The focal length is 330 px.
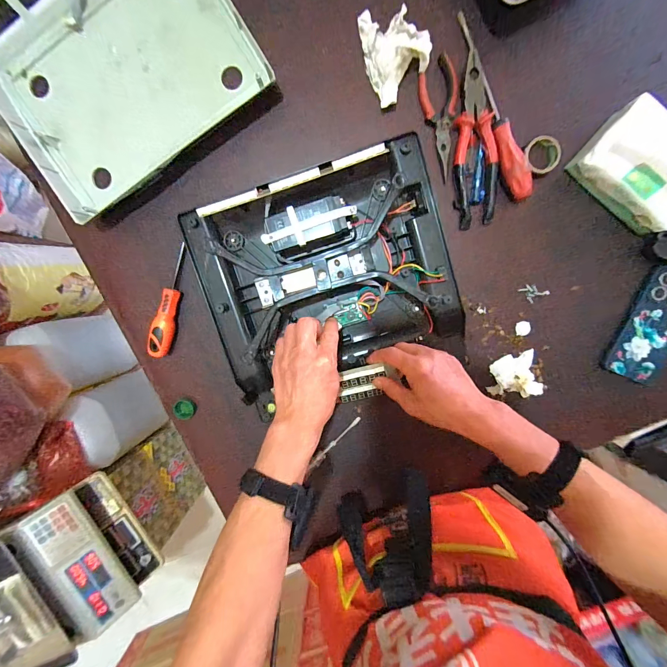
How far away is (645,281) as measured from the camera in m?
0.47

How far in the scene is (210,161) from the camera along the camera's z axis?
0.50 meters

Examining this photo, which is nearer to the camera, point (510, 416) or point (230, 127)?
point (510, 416)

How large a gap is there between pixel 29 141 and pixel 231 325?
15.55 inches

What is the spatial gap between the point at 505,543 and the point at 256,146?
2.076 ft

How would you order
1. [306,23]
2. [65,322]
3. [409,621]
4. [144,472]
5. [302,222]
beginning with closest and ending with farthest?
[409,621] → [302,222] → [306,23] → [65,322] → [144,472]

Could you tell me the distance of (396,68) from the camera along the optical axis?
43.0 centimetres

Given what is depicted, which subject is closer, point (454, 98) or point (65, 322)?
point (454, 98)

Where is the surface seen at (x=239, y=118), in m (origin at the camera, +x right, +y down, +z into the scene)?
(-0.135, -0.307, 0.475)

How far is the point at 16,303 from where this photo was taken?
0.90 meters

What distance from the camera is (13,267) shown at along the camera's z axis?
88.3cm

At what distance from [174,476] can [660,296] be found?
142.5cm

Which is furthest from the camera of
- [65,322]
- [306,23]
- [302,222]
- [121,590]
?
[65,322]

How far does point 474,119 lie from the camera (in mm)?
439

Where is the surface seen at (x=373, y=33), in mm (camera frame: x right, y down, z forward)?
(51, -389, 431)

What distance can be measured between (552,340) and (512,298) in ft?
0.28

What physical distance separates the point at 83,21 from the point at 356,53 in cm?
39.1

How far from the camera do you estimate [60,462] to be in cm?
85.9

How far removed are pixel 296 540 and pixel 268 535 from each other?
0.07 meters

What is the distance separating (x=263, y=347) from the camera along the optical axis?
49.6 centimetres

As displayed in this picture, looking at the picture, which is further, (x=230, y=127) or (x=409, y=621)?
(x=230, y=127)

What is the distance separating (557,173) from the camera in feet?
1.53

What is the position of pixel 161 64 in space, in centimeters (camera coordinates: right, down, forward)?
(-24.7, -38.6, 47.6)
